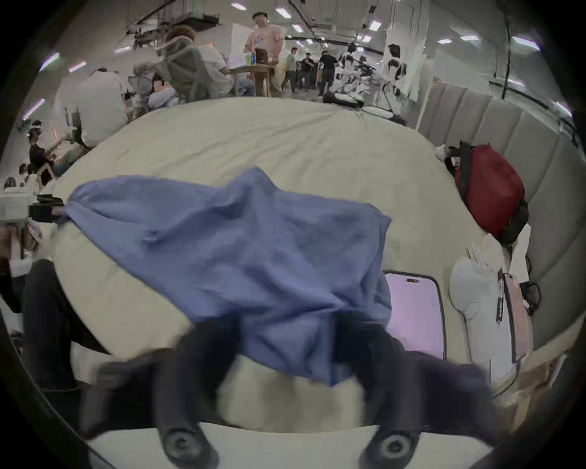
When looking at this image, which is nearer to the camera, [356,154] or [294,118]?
[356,154]

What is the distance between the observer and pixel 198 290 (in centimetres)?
12.0

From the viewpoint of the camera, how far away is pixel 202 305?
0.114 meters

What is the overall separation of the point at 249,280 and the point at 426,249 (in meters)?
0.217

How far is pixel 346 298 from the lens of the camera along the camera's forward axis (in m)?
0.113

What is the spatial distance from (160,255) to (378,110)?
3109 millimetres

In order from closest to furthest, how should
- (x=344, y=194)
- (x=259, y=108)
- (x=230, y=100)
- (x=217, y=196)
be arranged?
(x=217, y=196), (x=344, y=194), (x=259, y=108), (x=230, y=100)

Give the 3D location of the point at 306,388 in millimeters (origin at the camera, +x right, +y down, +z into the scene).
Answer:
(10, 112, 94)

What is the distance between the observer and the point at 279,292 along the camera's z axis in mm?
114

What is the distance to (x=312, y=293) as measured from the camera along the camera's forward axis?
0.110 meters

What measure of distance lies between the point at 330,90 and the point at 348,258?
3.989m

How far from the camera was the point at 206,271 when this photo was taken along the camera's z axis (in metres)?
0.130

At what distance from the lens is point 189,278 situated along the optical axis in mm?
129

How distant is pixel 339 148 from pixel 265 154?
16.3 centimetres

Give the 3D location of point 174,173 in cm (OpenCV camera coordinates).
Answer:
(-20.8, -10.7, 24.6)

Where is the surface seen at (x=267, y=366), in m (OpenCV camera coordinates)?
(-0.018, 0.096, 0.102)

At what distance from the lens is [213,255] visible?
0.446 ft

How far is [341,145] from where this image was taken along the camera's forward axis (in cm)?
35.2

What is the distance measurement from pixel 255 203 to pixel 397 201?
0.714ft

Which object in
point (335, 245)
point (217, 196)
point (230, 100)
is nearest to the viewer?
point (335, 245)

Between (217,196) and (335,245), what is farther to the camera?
(217,196)

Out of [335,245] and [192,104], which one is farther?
[192,104]

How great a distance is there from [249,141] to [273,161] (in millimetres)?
109
